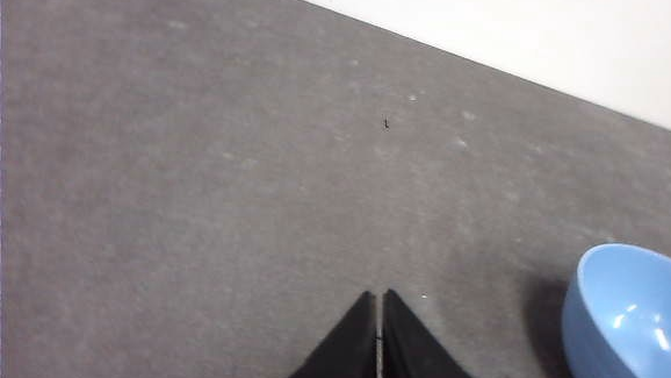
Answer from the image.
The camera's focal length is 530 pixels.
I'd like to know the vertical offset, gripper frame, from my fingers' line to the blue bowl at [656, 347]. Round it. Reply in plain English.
To bring the jaws onto the blue bowl at [656, 347] vertically in the wrist view, the gripper should travel 14 cm down.

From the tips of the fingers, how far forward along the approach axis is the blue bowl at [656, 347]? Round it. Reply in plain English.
In the gripper's forward direction, the gap from the tips to the blue bowl at [656, 347] measures 17 cm.

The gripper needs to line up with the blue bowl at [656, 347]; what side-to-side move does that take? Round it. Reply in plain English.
The arm's lateral step to align the jaws with the blue bowl at [656, 347] is 17 cm right.

